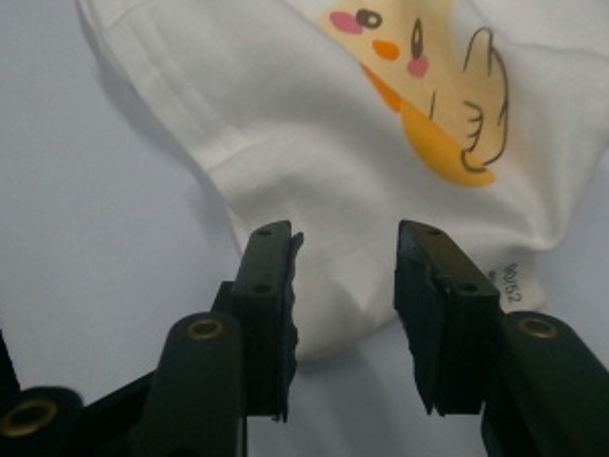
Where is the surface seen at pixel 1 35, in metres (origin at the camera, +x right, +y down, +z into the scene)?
(-0.119, -0.076, 0.172)

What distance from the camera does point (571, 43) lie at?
0.174 meters

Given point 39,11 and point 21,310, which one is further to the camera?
point 39,11

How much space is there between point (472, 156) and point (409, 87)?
35 mm

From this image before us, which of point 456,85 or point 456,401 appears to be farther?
point 456,85

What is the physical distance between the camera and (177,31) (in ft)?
0.499

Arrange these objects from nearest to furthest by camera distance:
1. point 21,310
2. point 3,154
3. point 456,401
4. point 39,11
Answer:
point 456,401 < point 21,310 < point 3,154 < point 39,11

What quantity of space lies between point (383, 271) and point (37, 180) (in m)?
0.119

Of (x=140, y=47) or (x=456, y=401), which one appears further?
(x=140, y=47)

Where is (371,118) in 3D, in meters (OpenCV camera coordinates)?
(0.021, -0.034, 0.137)

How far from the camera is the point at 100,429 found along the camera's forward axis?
55 millimetres

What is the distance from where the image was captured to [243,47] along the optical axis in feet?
0.498

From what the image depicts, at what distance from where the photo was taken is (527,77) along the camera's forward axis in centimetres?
15.0

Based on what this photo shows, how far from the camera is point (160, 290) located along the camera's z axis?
0.134 meters

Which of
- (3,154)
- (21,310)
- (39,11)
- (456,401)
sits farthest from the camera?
(39,11)

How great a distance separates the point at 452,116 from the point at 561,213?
0.154 feet

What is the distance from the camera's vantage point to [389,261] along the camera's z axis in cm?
12.4

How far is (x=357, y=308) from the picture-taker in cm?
11.0

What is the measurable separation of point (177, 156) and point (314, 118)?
1.94 inches

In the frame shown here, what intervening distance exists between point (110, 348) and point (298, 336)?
6.0cm

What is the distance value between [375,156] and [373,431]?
81 mm

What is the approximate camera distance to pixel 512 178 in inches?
5.33

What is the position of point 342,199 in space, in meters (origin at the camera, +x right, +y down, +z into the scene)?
(0.012, -0.009, 0.134)
